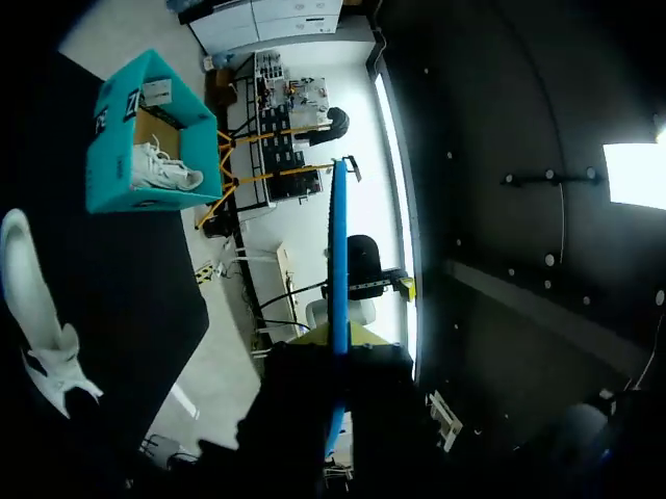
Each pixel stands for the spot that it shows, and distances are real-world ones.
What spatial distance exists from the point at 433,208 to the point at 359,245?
309.0 cm

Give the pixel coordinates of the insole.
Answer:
(338, 260)

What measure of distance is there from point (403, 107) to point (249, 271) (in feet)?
11.293

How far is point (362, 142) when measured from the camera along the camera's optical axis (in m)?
3.070

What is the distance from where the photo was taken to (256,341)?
2936 millimetres

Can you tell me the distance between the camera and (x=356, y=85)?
293.9cm

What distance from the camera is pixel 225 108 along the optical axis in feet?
8.644

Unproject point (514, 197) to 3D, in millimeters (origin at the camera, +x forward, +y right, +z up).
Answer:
(1819, 1916, 497)

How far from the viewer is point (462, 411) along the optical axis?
282.4cm

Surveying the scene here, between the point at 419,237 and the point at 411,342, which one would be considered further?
the point at 411,342

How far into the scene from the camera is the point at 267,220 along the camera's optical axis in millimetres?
3004

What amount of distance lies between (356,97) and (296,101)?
967 mm

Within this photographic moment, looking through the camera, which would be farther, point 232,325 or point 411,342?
point 411,342

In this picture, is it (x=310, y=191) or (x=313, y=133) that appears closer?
(x=313, y=133)

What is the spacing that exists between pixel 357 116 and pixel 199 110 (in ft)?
10.051

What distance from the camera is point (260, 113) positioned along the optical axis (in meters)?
2.377

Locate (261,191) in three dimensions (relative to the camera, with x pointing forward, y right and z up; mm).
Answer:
(2910, -1120, 712)

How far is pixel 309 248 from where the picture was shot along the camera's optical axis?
3169mm
